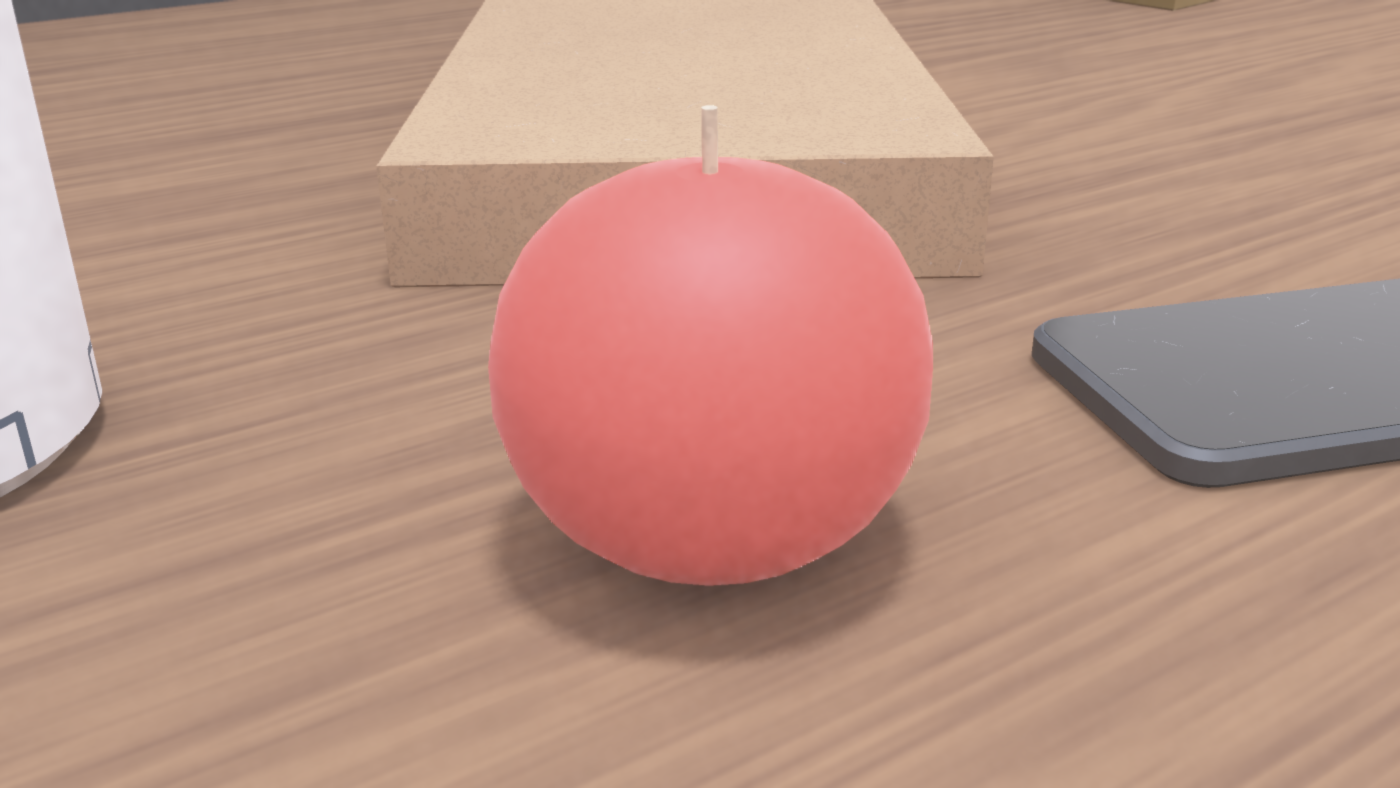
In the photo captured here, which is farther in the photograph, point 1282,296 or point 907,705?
point 1282,296

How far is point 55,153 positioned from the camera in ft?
1.517

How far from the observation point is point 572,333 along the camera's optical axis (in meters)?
0.193

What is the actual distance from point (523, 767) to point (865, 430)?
0.069 m

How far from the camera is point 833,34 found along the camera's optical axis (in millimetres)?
467

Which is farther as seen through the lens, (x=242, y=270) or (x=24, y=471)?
(x=242, y=270)

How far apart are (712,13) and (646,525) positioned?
0.347 metres

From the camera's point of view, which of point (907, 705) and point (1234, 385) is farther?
point (1234, 385)

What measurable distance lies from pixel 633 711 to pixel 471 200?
0.580 feet

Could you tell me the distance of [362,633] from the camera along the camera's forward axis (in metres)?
0.215

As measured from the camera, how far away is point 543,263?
203mm

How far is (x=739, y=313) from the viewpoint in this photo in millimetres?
188

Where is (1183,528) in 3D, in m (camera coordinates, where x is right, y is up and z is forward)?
(0.087, -0.024, 0.241)

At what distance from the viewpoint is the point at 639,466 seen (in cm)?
19.1

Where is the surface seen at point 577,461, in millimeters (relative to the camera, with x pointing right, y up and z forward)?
(-18, -10, 196)

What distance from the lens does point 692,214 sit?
0.196m

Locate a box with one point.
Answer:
(639, 102)

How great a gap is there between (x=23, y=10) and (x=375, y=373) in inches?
19.38
